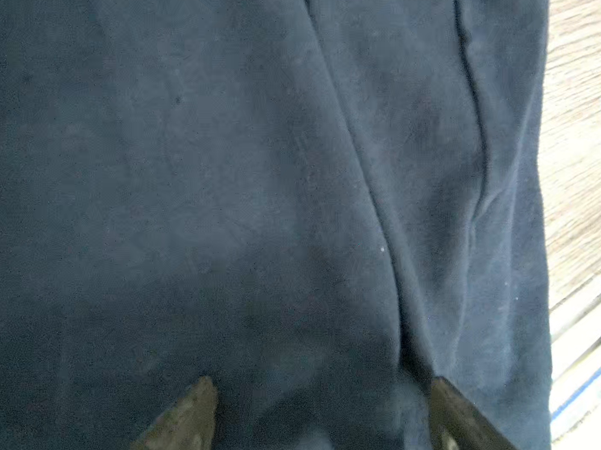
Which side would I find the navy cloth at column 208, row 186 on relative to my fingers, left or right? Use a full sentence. The lateral correction needed for the navy cloth at column 208, row 186 is to the left.
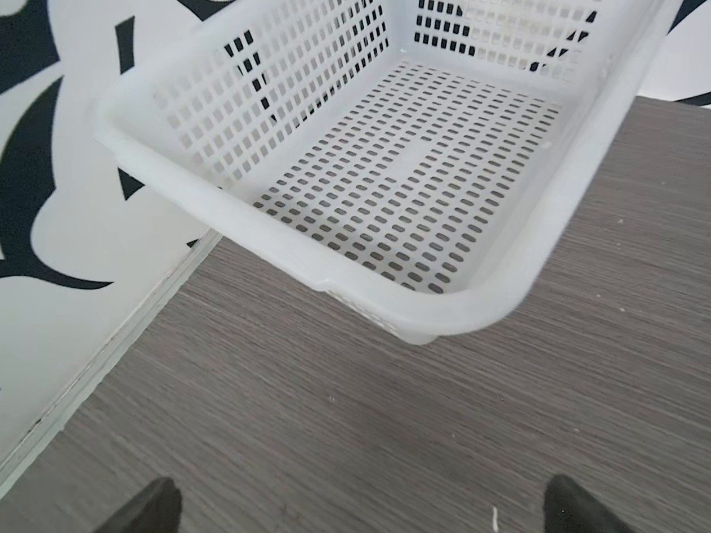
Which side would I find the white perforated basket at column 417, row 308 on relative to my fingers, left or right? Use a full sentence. The lateral correction needed for the white perforated basket at column 417, row 308 is to the right.
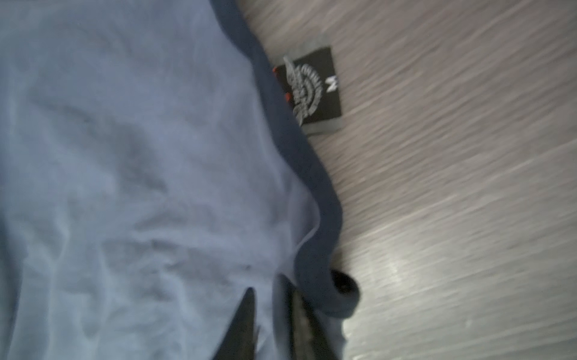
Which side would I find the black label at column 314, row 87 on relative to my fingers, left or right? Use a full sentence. The lateral correction needed for the black label at column 314, row 87 is to the right.
